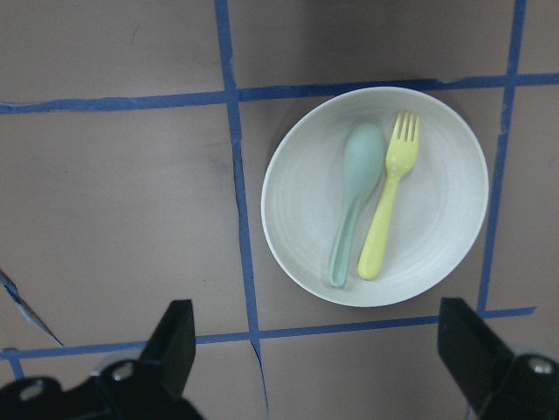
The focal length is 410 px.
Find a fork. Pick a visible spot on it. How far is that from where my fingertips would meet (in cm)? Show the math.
Where the fingertips would meet: pixel (315, 308), depth: about 15.9 cm
Fork: pixel (404, 140), depth: about 34.4 cm
Forward = object depth - fingertip depth = 34.4 - 15.9 = 18.5 cm
Right of the fingertips: about 8.8 cm
Down from the fingertips: about -9.6 cm
Distance = sqrt(forward^2 + right^2 + down^2) = sqrt(18.5^2 + 8.8^2 + (-9.6)^2) = 22.6 cm
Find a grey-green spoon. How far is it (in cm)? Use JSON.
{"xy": [365, 146], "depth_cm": 35.0}
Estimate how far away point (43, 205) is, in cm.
35.4
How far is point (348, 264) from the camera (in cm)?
39.6
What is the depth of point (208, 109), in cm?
33.8
